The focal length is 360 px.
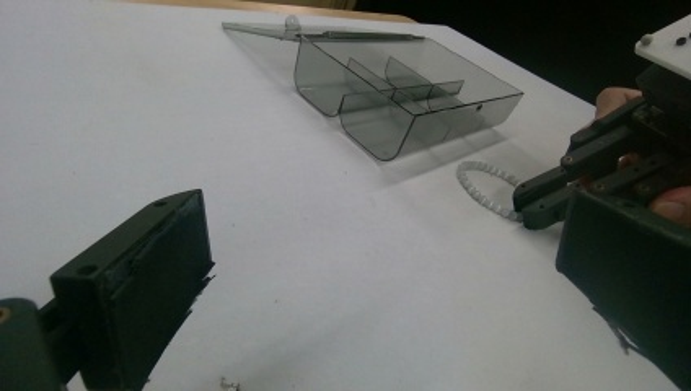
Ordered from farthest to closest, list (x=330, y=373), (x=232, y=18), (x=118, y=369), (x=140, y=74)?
(x=232, y=18) → (x=140, y=74) → (x=330, y=373) → (x=118, y=369)

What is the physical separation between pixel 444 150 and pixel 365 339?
0.196 meters

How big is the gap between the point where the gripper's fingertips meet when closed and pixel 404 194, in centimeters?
12.9

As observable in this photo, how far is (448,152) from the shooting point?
0.986ft

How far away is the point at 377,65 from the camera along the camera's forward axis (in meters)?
0.359

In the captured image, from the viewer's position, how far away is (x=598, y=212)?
0.228 ft

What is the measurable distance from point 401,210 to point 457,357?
3.63 inches

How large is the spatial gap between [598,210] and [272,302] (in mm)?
123

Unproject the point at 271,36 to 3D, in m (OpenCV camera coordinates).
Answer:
(-0.080, -0.171, 0.379)

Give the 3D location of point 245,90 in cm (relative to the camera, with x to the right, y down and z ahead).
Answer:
(-7.9, -8.3, 27.9)

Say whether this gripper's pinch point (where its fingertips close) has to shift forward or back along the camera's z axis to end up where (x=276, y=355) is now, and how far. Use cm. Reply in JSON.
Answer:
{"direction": "forward", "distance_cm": 2.3}

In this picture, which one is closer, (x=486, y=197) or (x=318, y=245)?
(x=318, y=245)

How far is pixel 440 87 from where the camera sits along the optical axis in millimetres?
349

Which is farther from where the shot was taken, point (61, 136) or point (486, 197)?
point (486, 197)

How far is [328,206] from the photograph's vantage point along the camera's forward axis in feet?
0.679

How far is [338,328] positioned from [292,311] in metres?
0.021

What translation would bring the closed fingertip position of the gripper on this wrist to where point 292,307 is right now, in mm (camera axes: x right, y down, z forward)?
(-33, 46, 40)

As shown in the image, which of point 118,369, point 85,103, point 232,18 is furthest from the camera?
point 232,18

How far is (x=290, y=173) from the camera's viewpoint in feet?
0.718

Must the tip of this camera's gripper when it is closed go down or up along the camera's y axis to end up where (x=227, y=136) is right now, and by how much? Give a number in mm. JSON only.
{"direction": "up", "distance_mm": 40}

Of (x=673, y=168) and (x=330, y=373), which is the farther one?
(x=673, y=168)

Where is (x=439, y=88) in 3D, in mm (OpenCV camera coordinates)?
(92, -105, 348)

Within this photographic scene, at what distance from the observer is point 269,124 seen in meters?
0.253

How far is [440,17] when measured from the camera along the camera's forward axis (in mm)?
1254

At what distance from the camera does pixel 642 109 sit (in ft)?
0.775

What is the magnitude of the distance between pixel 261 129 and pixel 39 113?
0.122 meters

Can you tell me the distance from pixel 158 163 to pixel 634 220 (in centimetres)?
20.1
